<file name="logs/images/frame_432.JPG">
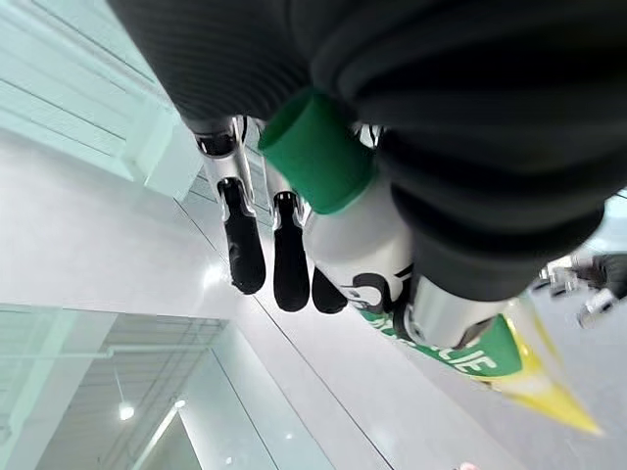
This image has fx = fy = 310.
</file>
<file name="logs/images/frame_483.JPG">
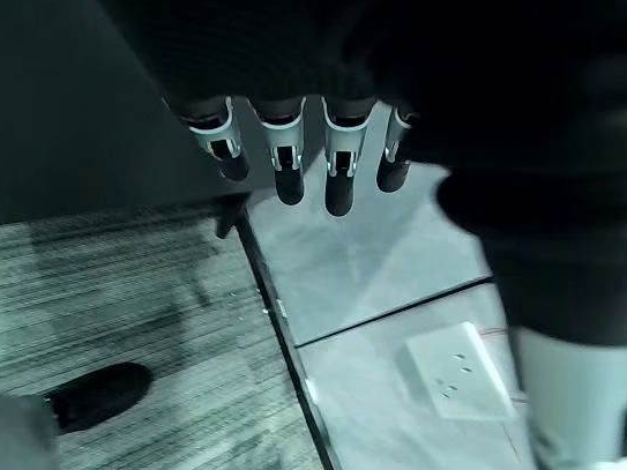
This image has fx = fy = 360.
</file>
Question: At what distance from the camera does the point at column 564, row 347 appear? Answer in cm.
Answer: 10.6 cm

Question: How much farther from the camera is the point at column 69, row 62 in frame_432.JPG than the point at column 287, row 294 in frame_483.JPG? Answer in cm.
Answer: 74.0 cm

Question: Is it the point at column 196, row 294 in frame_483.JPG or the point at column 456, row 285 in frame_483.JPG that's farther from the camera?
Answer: the point at column 196, row 294 in frame_483.JPG

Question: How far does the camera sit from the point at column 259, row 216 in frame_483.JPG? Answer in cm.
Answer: 71.8 cm

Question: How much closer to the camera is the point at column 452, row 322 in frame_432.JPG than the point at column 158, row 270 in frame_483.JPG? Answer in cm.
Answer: 55.3 cm

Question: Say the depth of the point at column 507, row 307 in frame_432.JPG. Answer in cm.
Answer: 10.3 cm

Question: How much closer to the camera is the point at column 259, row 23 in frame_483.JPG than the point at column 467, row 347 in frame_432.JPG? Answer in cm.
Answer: 4.0 cm

